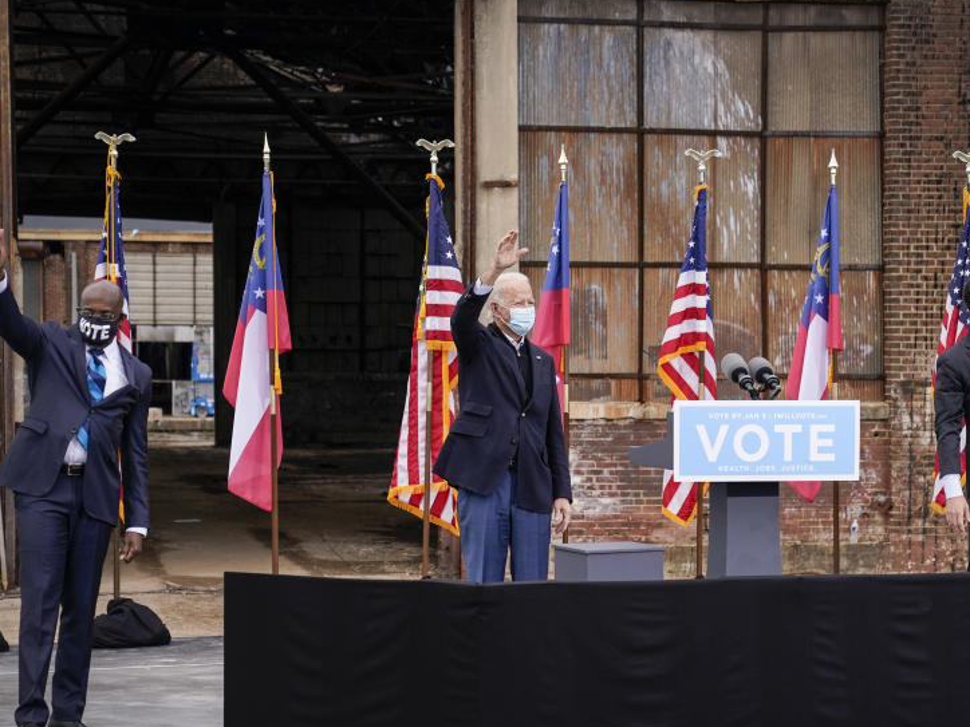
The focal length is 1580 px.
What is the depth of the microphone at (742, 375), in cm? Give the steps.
Opposite edges: (724, 356), (759, 393)
Physical size parallel to the image plane ≈ 26.0 cm
Size in pixels = √((759 - 724)² + (393 - 356)²) = 51 px
Depth = focal length × physical size / size in pixels = 1580 × 26.0 / 51 = 805.5 cm
